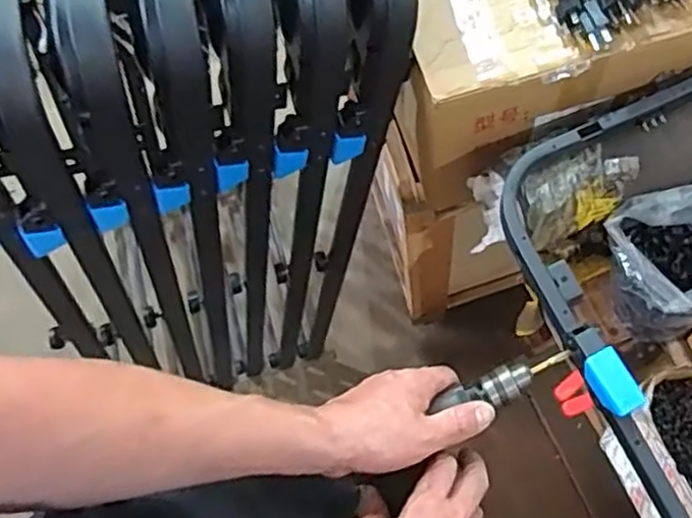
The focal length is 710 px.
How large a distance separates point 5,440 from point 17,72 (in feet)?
1.089

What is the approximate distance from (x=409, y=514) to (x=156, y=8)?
0.468 m

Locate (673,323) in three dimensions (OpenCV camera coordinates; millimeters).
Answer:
(380, 75, 774)

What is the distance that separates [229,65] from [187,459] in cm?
35.8

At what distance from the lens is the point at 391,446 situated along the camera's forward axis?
1.847ft

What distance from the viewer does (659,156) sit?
71.8 centimetres

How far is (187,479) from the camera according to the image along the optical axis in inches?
21.08

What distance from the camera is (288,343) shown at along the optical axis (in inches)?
56.48

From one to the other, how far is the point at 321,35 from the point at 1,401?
39.4 cm

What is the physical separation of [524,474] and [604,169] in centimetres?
90.9

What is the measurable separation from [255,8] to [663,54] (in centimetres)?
42.0

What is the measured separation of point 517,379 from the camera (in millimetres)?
619

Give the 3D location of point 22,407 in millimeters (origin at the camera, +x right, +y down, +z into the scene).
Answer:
(-180, 83, 470)

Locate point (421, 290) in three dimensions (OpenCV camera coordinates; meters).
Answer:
(0.146, 0.054, 1.290)

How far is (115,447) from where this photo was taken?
0.497 meters

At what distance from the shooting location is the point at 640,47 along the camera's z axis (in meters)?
0.681

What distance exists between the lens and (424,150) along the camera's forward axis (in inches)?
31.18

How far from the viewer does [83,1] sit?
2.055ft
